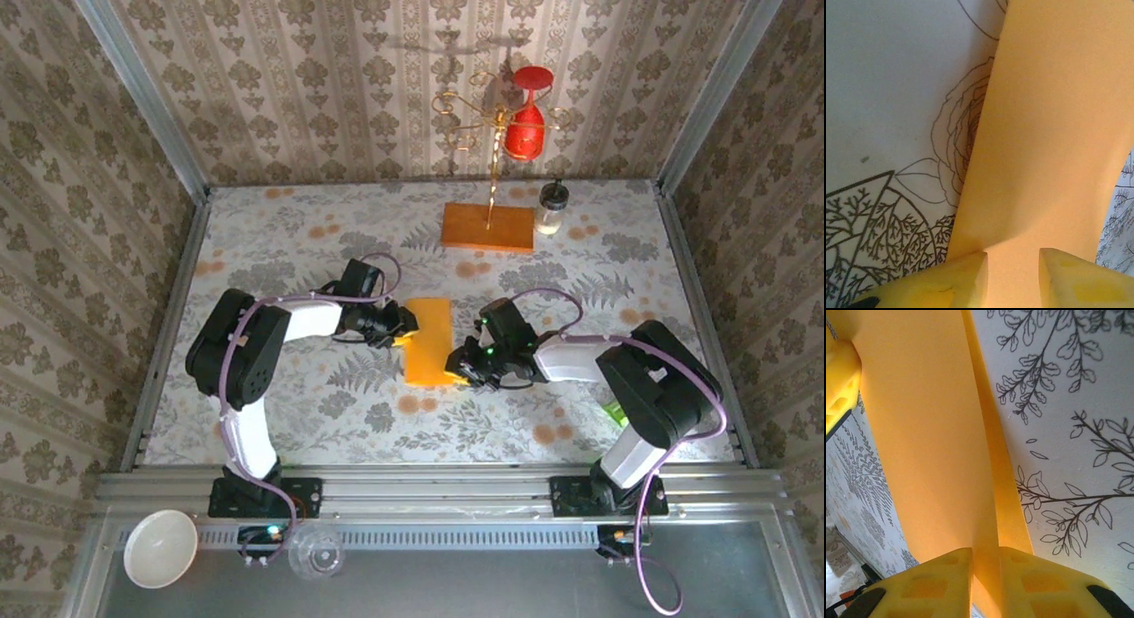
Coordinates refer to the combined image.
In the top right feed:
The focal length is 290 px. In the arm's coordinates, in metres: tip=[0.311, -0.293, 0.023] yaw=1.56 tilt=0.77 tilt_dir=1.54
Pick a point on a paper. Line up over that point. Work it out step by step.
Paper: at (1064, 128)
Going straight down, the gripper lands at: (1000, 254)
Error right in the picture: about 0.028 m
Error up in the picture: about 0.038 m
Picture right, in the arm's axes = (cos(yaw), sin(yaw)) = (cos(1.56), sin(1.56)) = (0.011, 1.000)
Picture up, in the arm's axes = (-sin(yaw), cos(yaw)) = (-1.000, 0.011)
Move = error right * picture right + error up * picture up = 0.028 * (0.011, 1.000) + 0.038 * (-1.000, 0.011) = (-0.038, 0.028) m
Goal = tip + move = (0.311, -0.293) + (-0.038, 0.028) = (0.273, -0.265) m
Length of the move = sqrt((-0.038)^2 + 0.028^2) = 0.047 m
Lined up before moving (within 0.02 m)? 0.047 >= 0.02, so no
